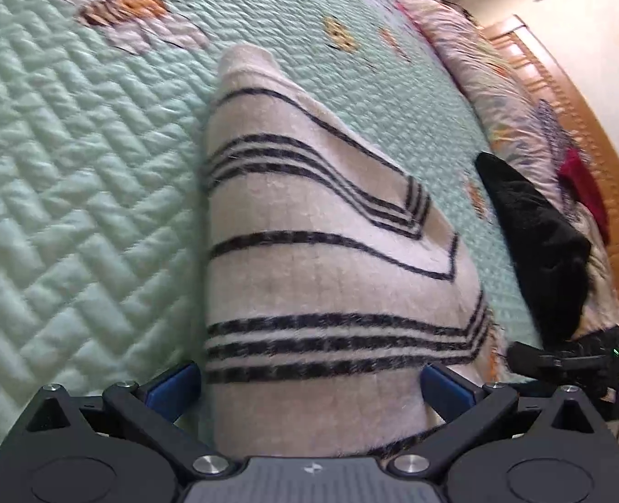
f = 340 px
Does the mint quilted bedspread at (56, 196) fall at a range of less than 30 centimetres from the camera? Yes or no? Yes.
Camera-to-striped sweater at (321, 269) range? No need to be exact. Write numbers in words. Thirteen centimetres.
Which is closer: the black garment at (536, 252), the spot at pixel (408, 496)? The spot at pixel (408, 496).
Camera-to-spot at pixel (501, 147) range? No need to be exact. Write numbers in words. Ninety-two centimetres.
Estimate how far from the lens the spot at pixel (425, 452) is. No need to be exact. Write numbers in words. Six centimetres.
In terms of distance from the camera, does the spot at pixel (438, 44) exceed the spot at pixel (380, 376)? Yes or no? Yes.
